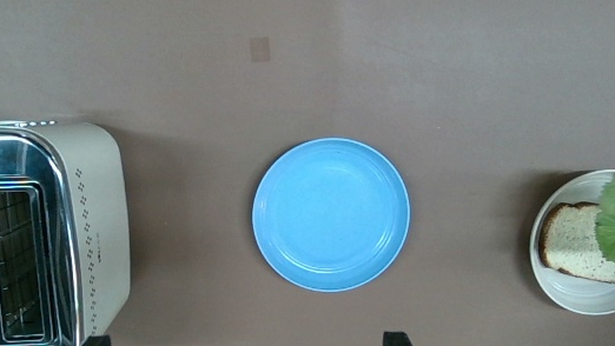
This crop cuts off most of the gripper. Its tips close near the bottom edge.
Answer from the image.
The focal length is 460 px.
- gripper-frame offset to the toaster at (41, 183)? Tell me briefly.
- 19.7 centimetres left, 3.0 centimetres up and 23.4 centimetres forward, gripper frame.
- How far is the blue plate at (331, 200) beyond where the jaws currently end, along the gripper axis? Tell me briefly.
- Roughly 42.3 centimetres.
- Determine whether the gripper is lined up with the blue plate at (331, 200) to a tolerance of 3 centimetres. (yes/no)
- no
